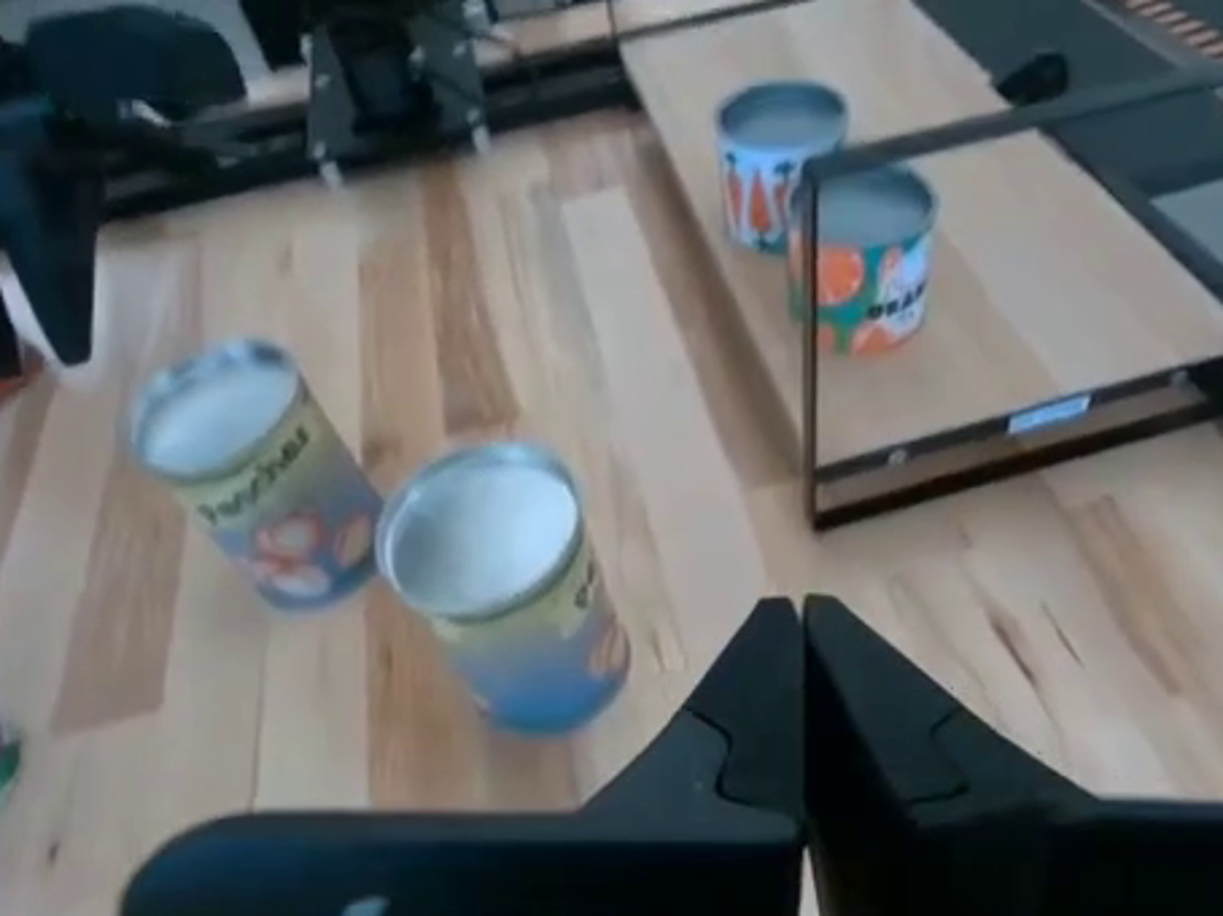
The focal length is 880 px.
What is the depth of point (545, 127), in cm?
63.4
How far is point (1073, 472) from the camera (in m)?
0.39
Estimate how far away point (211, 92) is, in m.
0.28
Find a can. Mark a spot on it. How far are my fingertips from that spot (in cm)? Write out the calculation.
Where the fingertips would meet: pixel (789, 640), depth ≈ 10.9 cm
Can: pixel (235, 435), depth ≈ 32.6 cm
Ahead = object depth − fingertip depth = 32.6 − 10.9 = 21.7 cm
Right of the fingertips ≈ -18.6 cm
Down from the fingertips ≈ -3.9 cm
Distance = √(ahead² + right² + down²) = √(21.7² + (-18.6)² + (-3.9)²) = 28.8 cm
